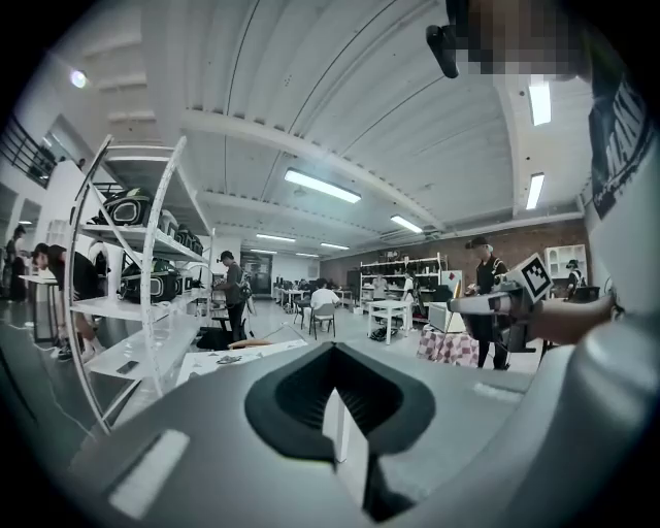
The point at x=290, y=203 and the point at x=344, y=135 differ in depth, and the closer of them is the point at x=344, y=135.
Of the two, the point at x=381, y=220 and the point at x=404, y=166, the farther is the point at x=381, y=220.
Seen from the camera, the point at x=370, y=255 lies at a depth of 5.4 m.
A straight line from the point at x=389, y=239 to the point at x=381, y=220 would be 1.0 m long.
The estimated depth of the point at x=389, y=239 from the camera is 4.8 m.
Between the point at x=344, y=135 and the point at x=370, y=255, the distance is 4.2 m.
